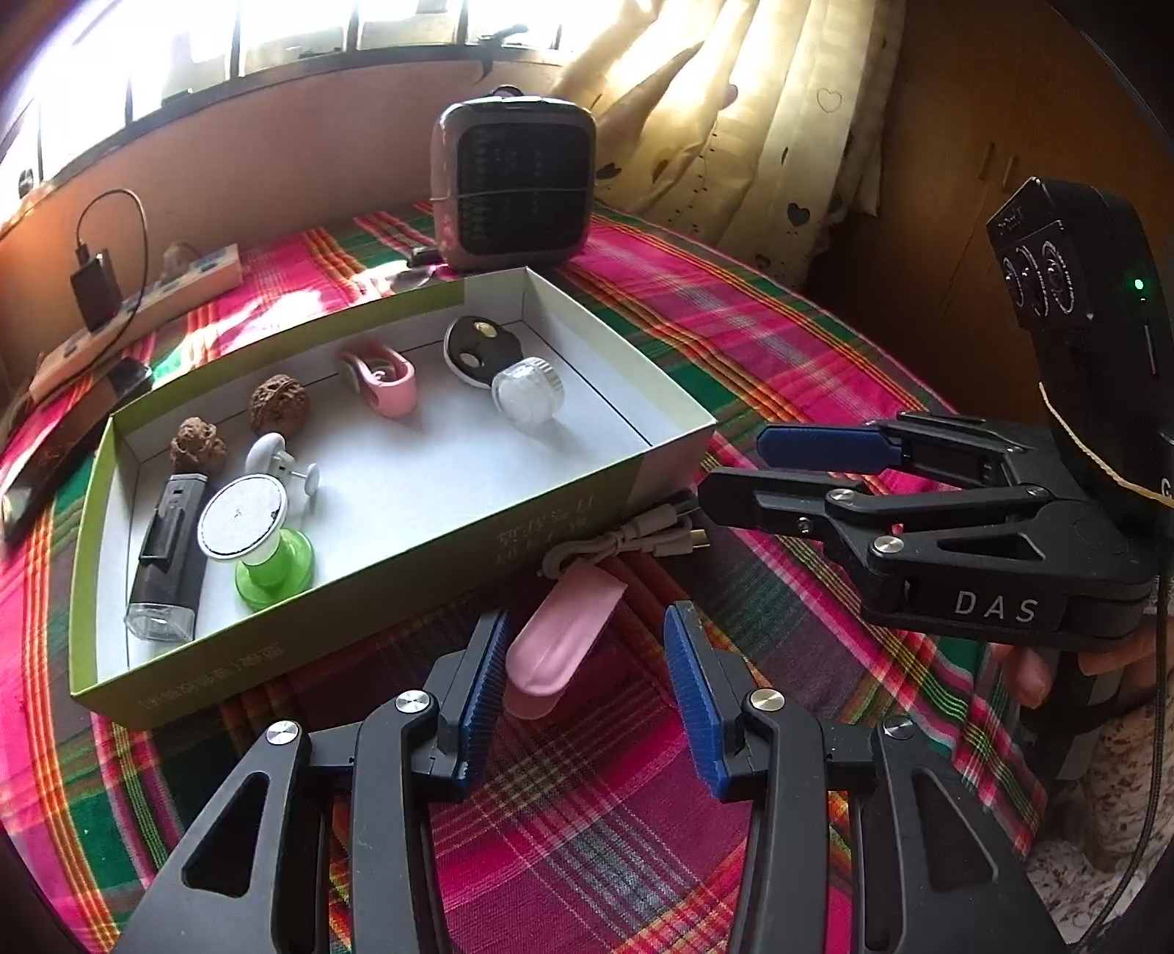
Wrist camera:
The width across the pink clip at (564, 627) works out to 1.8 cm.
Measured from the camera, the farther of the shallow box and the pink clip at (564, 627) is the shallow box.
